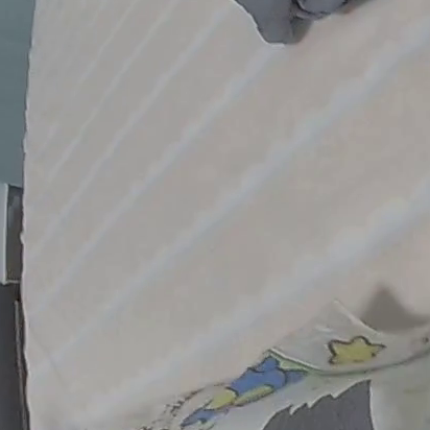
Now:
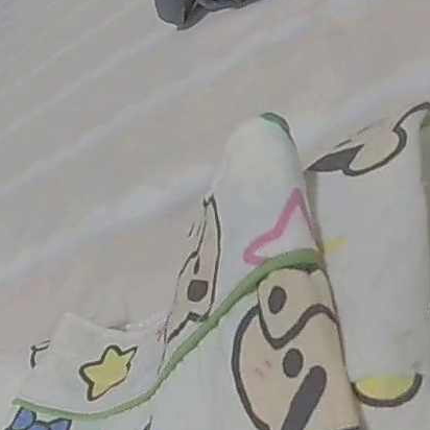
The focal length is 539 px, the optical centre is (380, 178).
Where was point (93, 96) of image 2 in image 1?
[229, 131]
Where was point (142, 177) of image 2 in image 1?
[335, 218]
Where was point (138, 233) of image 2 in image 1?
[360, 275]
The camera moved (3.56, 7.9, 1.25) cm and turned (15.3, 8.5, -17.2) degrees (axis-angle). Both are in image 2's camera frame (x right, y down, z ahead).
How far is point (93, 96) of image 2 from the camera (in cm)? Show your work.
In image 1: (229, 131)
Lens distortion: too large to triangulate
Estimated depth ≈ 33.2 cm
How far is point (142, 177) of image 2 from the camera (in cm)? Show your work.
In image 1: (335, 218)
Lens distortion: too large to triangulate
Estimated depth ≈ 24.7 cm
